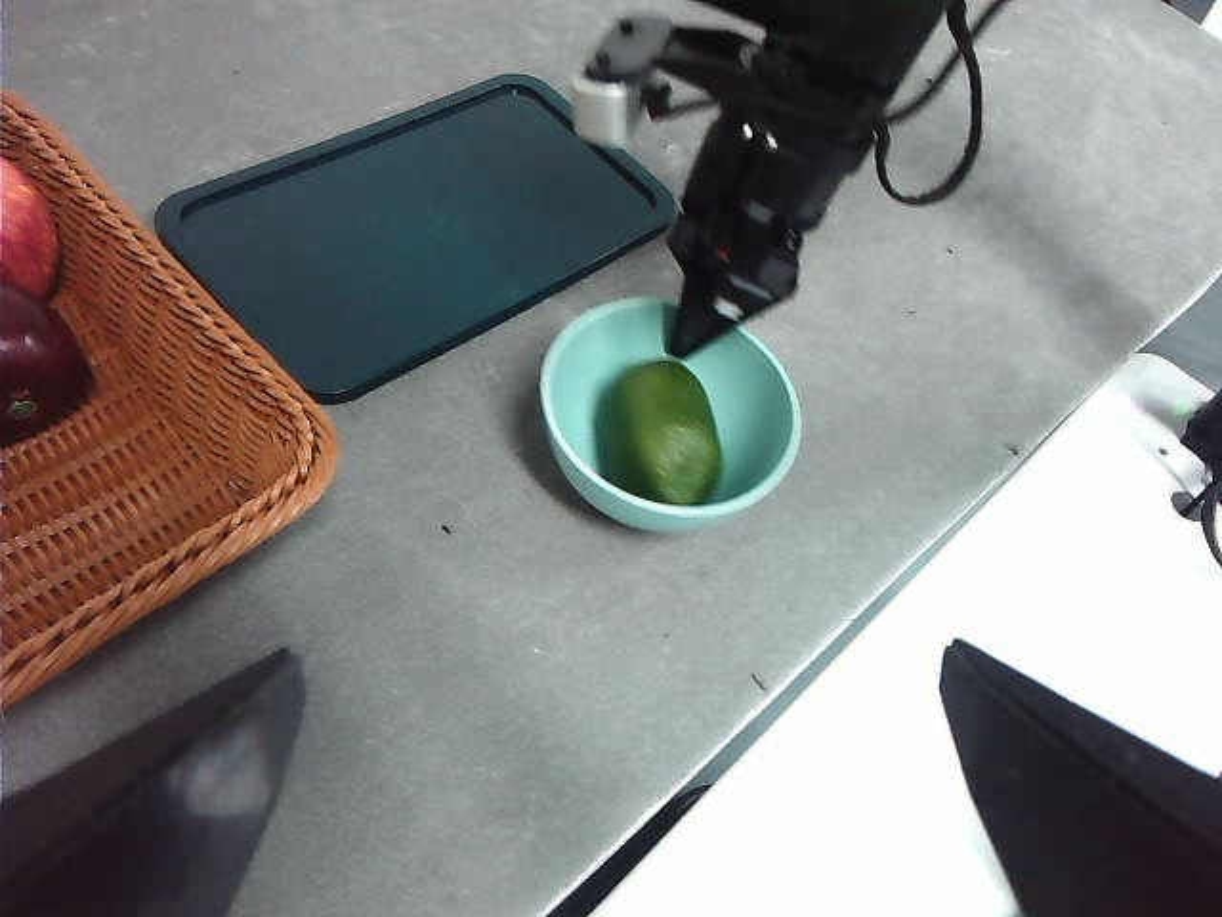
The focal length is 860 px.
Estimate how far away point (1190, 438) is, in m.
0.522
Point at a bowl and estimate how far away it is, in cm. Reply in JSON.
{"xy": [762, 394], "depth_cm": 43.1}
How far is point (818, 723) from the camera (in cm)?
38.5
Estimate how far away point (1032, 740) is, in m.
0.097
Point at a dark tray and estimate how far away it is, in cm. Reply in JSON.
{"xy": [413, 218], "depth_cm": 50.7}
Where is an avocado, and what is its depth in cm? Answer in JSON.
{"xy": [671, 430], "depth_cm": 39.8}
